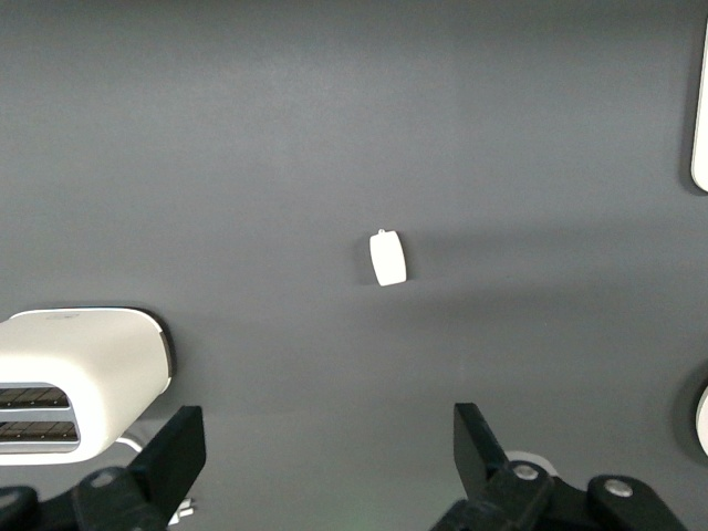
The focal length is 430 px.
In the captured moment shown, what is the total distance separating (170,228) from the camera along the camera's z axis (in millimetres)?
551

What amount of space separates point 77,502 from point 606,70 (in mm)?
579

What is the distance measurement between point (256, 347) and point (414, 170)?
0.32 meters

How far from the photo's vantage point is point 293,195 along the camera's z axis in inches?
20.89

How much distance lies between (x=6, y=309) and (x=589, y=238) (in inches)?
30.90

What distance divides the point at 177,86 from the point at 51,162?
19.4cm

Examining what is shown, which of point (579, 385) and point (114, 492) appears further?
point (579, 385)

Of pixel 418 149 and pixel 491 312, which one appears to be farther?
pixel 491 312

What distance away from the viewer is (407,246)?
1.772 ft

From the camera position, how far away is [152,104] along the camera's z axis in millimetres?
511

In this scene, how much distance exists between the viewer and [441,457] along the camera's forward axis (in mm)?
619

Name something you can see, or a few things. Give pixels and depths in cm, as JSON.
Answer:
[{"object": "toaster", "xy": [77, 376], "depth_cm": 43.6}, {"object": "white key tag", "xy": [388, 258], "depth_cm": 51.4}]

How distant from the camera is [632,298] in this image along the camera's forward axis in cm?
54.1

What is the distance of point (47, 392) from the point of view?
1.538 ft

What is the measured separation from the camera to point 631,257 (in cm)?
52.7

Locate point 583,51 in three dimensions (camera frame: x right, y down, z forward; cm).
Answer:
(25.0, -24.2, 47.0)

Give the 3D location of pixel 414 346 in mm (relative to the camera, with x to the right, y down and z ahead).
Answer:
(76, 103, 576)

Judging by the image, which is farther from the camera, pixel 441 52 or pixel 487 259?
pixel 487 259
